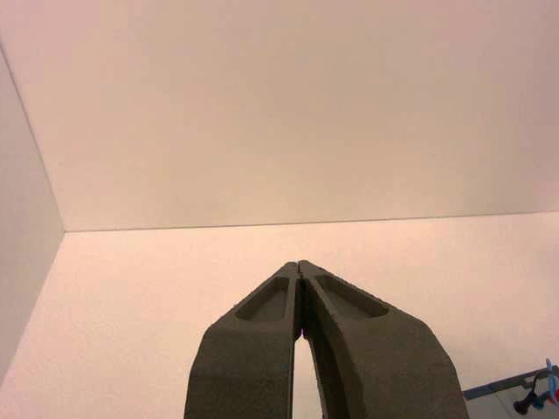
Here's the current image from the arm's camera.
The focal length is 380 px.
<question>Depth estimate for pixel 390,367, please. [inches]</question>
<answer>2.8</answer>
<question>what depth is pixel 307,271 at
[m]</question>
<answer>0.126</answer>
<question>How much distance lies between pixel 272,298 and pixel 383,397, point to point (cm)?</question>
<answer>4.2</answer>
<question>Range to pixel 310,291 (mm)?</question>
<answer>114</answer>
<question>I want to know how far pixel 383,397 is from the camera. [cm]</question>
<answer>6.8</answer>
